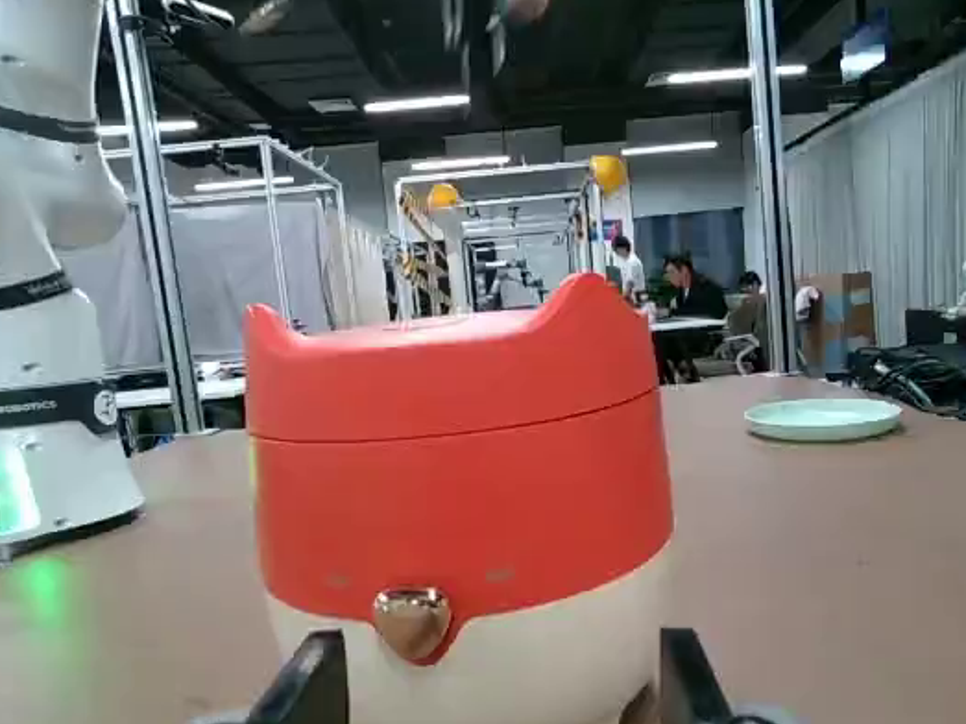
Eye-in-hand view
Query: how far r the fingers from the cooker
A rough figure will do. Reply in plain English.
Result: Distance from the claw tips to the cooker is estimated at 84 millimetres.
